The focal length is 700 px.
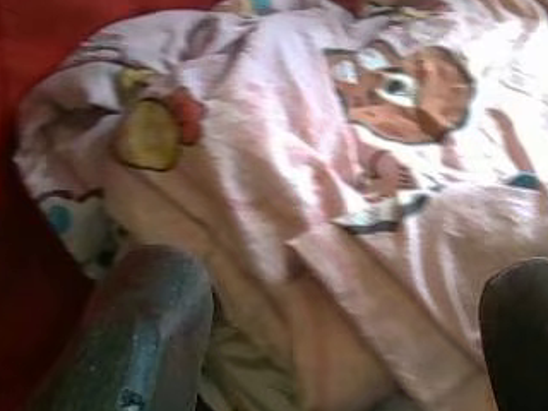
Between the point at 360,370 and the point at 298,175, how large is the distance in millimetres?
181

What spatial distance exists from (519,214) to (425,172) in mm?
164

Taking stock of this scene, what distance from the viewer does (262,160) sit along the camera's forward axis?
601mm

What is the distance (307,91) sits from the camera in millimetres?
720

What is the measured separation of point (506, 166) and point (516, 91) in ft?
0.52

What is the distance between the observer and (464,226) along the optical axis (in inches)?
21.22

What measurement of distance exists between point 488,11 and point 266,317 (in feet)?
2.08

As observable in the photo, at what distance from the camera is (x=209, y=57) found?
69.9 cm

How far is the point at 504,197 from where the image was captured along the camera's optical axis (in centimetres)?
55.0

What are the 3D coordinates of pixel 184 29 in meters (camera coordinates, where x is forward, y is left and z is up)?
(0.761, 0.098, 0.188)

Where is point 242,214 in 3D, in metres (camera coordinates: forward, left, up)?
(0.585, 0.028, -0.009)

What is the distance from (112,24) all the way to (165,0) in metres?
0.08

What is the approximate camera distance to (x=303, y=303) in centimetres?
55.5

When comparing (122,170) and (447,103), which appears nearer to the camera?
(122,170)

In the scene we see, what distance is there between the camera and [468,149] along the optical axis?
2.370ft

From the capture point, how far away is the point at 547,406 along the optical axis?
0.08 meters

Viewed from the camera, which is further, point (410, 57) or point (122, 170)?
point (410, 57)

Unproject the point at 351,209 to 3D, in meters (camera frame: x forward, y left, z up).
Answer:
(0.587, -0.065, -0.004)

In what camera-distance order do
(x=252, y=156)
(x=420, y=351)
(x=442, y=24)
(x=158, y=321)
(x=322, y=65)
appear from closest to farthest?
(x=158, y=321)
(x=420, y=351)
(x=252, y=156)
(x=322, y=65)
(x=442, y=24)

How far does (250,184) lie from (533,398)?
517 mm

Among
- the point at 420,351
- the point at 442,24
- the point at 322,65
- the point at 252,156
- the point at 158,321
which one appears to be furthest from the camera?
the point at 442,24

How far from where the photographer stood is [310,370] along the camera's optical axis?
53.7 centimetres
